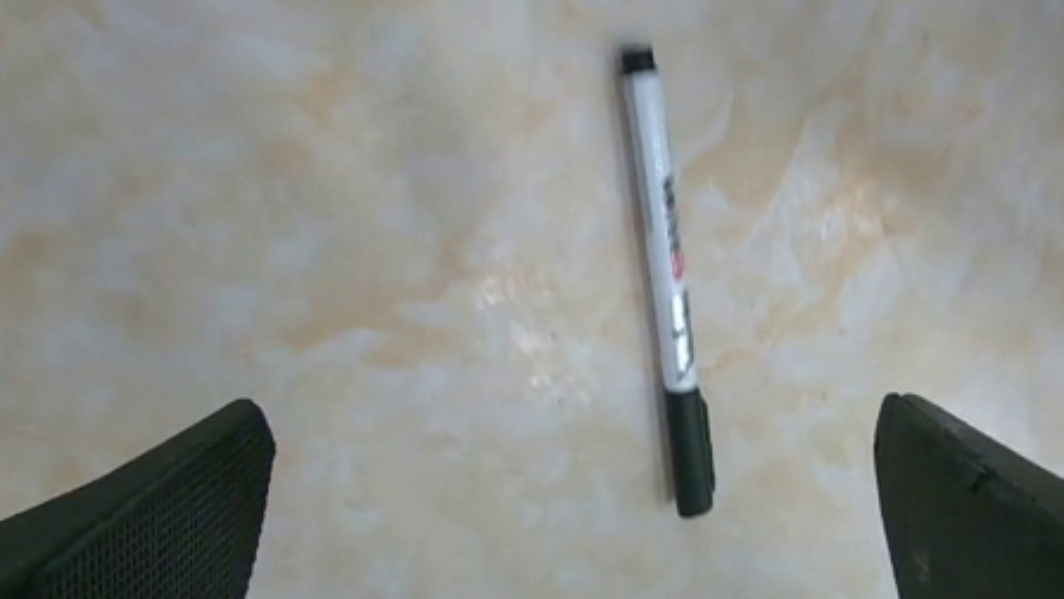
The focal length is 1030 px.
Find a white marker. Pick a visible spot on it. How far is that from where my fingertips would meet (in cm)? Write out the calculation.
Where the fingertips would meet: pixel (576, 425), depth ≈ 14.9 cm
White marker: pixel (687, 431), depth ≈ 31.4 cm
Ahead = object depth - fingertip depth = 31.4 - 14.9 = 16.5 cm
Right of the fingertips ≈ 3.4 cm
Down from the fingertips ≈ 2.4 cm
Straight-line distance = √(ahead² + right² + down²) = √(16.5² + 3.4² + 2.4²) = 17.0 cm
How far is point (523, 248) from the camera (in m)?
0.295
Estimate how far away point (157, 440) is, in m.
0.279
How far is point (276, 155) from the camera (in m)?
0.272
